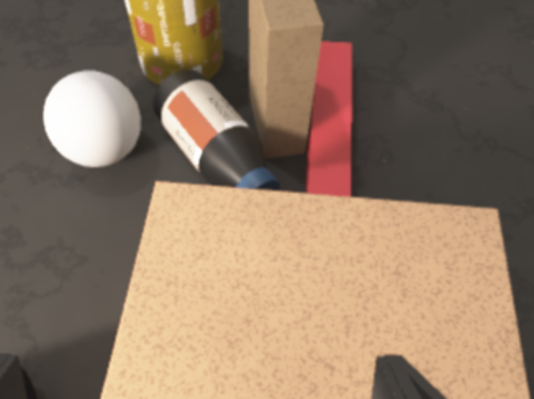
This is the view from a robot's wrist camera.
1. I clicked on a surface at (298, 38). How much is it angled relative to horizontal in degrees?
approximately 90 deg
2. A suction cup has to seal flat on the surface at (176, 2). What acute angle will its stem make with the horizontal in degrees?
approximately 0 deg
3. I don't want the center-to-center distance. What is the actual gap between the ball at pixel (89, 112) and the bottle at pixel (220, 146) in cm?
approximately 1.3 cm
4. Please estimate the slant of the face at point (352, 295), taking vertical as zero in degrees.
approximately 90 deg
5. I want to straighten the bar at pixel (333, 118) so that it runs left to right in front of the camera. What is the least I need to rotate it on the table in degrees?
approximately 85 deg
